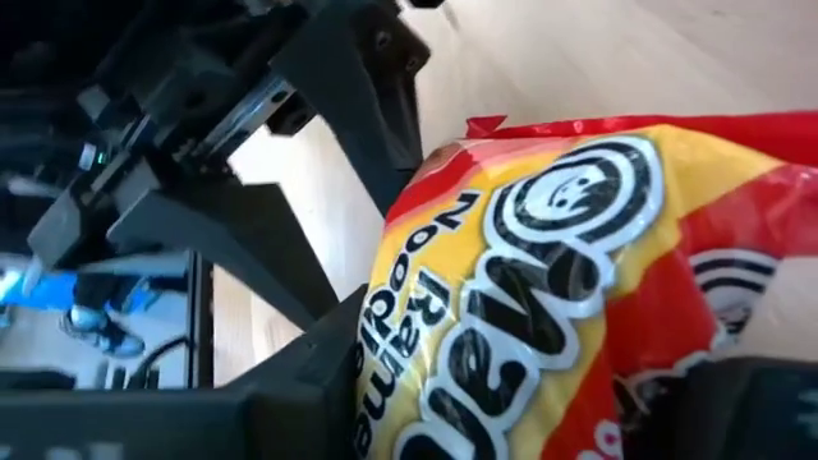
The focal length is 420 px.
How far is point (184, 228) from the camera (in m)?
0.122
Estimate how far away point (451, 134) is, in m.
0.171
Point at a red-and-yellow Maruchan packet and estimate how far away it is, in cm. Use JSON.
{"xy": [560, 283], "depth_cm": 6.1}
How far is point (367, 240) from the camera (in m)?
0.186
